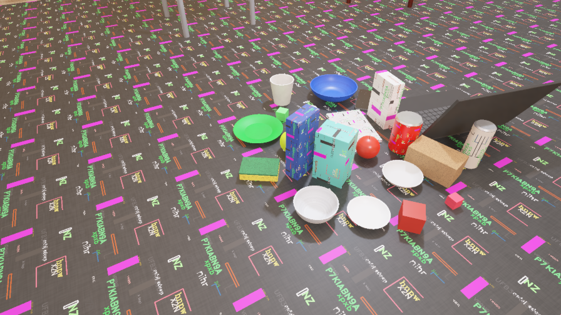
> how far apart the point at (x=456, y=205) and the bowl at (x=315, y=204)
(A) 338 mm
(B) 659 mm
A
> What's the camera's distance to the point at (x=517, y=7)?
(A) 3809 mm
(B) 2001 mm
(C) 1051 mm
B
> Quick sanity check: the point at (x=365, y=12) more than 1000 mm out from the camera?
(A) No
(B) Yes
B
> Where along the depth axis is the box at (x=385, y=99), counting from the camera?
(A) 218 mm
(B) 992 mm
(C) 465 mm
(D) 2118 mm
B
> Given the point at (x=447, y=132) and the point at (x=379, y=201), return the one closer to the camera.
(A) the point at (x=447, y=132)
(B) the point at (x=379, y=201)
B
> Depth to the point at (x=489, y=84), please.
(A) 2053 mm
(B) 1262 mm
B
